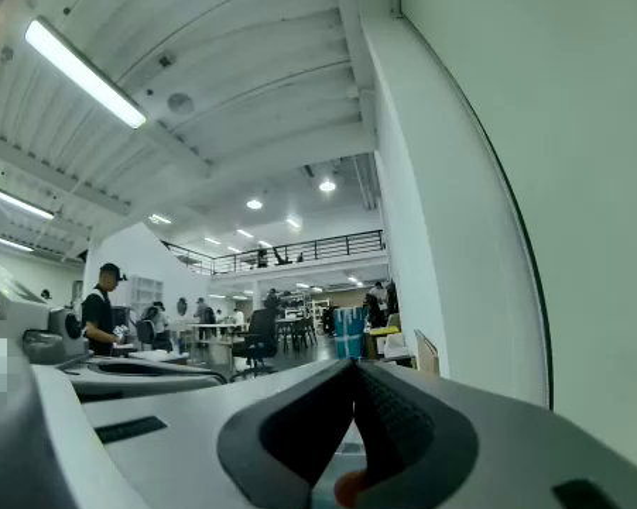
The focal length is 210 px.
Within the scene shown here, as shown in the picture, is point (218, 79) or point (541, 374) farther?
point (218, 79)

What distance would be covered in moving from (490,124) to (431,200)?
27.7 cm

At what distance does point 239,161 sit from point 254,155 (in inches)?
8.13

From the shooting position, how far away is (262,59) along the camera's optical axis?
4.415ft

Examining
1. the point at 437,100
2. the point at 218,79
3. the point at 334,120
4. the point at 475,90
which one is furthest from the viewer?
the point at 334,120

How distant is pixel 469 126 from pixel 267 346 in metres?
3.074

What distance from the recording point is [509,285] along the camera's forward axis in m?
0.355

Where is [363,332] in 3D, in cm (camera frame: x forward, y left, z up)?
(297.3, -63.8, -115.0)

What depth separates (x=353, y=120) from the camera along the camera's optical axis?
1.964 metres

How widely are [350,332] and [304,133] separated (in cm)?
263.4

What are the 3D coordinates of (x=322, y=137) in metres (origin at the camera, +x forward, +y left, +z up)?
(2.056, -0.013, 1.220)

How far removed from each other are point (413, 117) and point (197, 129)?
2304mm

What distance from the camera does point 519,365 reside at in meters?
0.308

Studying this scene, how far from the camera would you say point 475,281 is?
0.385 m

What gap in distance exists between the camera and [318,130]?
207.6 cm

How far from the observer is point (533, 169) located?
0.912ft

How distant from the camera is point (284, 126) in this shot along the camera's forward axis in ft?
6.626

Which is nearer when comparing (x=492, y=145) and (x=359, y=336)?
(x=492, y=145)

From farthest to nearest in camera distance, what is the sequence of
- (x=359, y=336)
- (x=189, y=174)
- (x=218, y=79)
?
(x=359, y=336) > (x=189, y=174) > (x=218, y=79)

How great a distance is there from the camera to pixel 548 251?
272mm

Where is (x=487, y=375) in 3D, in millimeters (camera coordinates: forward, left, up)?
(331, -351, -270)

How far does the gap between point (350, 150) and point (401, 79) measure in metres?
1.489

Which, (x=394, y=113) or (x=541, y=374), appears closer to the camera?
(x=541, y=374)
